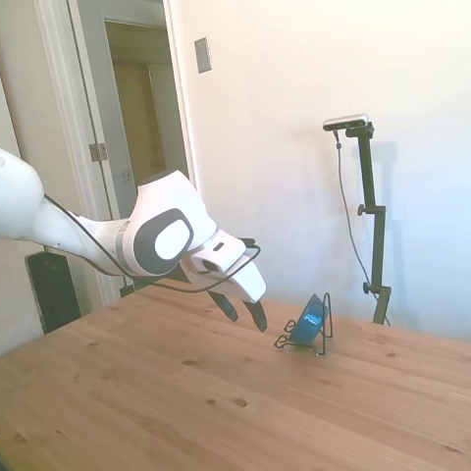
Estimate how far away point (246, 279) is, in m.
0.636
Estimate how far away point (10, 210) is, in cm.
43.1
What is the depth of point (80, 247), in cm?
61.4
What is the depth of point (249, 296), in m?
0.644
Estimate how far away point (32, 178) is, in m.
0.458
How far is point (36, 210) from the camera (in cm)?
46.9
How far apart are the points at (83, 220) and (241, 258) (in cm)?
26.4
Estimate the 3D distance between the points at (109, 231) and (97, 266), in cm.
7.0
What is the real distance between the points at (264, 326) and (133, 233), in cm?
32.1
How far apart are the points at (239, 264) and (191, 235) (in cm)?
9.5
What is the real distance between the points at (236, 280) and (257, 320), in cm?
12.8
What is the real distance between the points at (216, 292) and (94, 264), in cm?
24.6
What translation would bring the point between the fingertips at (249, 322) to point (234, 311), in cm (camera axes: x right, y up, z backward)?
-3.1, 1.6, -2.6
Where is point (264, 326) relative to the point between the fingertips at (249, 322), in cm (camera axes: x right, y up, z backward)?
2.5, 0.2, 4.2
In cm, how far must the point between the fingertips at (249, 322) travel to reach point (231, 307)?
4.9
